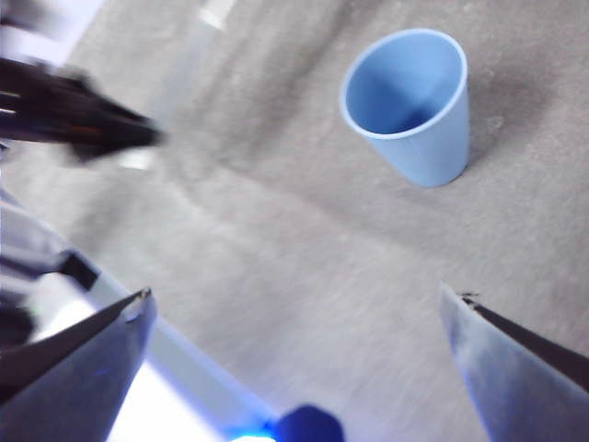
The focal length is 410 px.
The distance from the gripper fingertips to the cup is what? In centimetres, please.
25.3
